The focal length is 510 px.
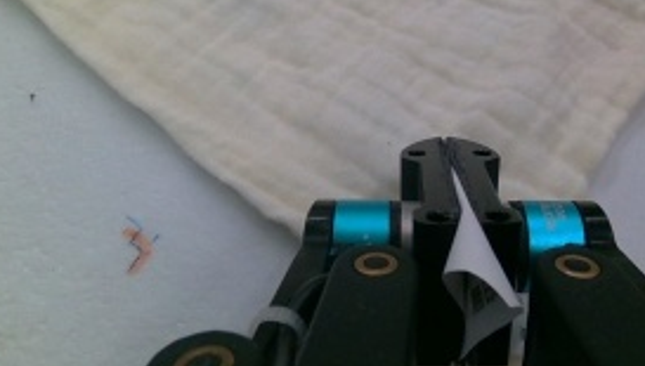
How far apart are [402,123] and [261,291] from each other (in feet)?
0.18

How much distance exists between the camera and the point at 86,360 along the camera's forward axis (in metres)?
0.11

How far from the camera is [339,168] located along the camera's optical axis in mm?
128

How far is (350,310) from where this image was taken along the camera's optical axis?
0.208ft

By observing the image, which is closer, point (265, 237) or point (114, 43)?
point (265, 237)

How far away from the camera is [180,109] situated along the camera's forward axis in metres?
0.14

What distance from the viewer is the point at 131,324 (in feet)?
0.38

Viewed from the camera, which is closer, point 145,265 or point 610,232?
point 610,232

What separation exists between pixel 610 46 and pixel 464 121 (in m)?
0.05

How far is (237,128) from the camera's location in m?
0.14

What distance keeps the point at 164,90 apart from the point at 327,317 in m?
0.10

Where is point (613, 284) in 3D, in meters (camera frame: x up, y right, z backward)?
(-0.013, 0.038, -0.063)

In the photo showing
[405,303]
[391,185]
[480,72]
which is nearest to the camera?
[405,303]

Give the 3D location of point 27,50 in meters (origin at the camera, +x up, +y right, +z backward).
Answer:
(0.037, -0.081, -0.152)

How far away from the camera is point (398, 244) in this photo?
0.08 m

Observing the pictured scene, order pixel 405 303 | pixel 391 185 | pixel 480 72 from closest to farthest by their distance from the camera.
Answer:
pixel 405 303, pixel 391 185, pixel 480 72

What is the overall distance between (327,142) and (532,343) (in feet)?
0.24

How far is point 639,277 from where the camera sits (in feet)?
0.23

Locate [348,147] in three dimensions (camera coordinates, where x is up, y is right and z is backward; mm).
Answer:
(9, 7, -131)

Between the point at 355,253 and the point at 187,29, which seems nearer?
the point at 355,253

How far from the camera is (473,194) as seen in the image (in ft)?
0.27

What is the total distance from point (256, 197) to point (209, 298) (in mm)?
25
